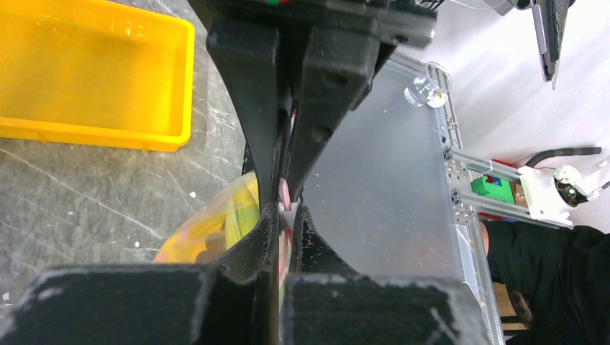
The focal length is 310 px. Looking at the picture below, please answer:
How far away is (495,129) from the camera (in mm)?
1618

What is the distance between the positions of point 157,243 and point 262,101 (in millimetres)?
405

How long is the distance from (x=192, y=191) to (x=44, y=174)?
0.638 ft

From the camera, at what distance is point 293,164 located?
0.468ft

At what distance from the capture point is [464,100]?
4.470 ft

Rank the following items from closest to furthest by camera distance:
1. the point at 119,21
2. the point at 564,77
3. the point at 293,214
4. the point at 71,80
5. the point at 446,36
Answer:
the point at 293,214 < the point at 71,80 < the point at 119,21 < the point at 446,36 < the point at 564,77

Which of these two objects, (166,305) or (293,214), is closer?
(166,305)

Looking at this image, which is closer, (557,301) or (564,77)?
(557,301)

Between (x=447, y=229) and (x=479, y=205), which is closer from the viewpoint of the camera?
(x=447, y=229)

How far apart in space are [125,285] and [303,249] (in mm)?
62

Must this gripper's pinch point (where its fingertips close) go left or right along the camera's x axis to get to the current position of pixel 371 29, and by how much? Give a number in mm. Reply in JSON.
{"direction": "right", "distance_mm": 26}

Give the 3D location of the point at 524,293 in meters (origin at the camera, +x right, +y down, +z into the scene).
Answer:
(0.646, 0.349, 0.899)

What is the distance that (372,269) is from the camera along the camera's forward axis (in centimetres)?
57.6

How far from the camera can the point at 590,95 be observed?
138.1 cm

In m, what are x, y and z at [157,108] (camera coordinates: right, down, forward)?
(-0.248, -0.111, 0.524)

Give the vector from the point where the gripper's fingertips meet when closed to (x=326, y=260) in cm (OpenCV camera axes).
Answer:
(1.2, 0.5, -6.7)

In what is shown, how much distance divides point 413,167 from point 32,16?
0.772 m

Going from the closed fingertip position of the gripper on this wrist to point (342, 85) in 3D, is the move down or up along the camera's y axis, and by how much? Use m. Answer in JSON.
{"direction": "up", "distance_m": 0.046}

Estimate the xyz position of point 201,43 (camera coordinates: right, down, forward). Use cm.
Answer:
(-20.5, -26.3, 61.9)

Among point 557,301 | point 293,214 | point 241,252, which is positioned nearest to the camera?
point 241,252

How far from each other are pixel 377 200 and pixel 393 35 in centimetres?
57.0

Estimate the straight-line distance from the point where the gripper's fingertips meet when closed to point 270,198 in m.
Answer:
0.016

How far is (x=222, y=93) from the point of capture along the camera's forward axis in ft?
1.945

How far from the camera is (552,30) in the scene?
0.489m

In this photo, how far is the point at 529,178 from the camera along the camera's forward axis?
85.1cm

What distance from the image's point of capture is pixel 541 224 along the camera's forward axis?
842 mm

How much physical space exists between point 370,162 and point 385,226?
0.468ft
